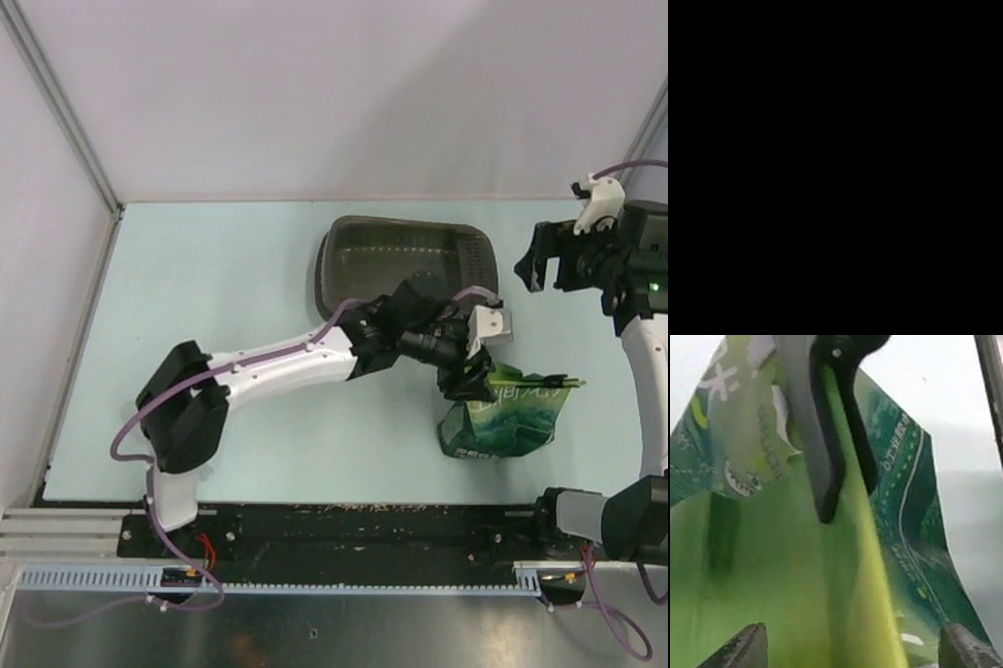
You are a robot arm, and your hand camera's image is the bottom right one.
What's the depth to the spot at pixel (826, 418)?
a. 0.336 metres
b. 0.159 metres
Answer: b
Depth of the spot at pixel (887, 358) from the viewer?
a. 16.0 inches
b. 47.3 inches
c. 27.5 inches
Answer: a
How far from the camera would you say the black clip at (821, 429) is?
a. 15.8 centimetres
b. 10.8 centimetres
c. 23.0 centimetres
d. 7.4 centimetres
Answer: a
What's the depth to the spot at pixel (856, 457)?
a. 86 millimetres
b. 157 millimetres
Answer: b
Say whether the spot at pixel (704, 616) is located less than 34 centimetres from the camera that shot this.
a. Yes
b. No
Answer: a
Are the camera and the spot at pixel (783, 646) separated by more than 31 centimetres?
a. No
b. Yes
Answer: a
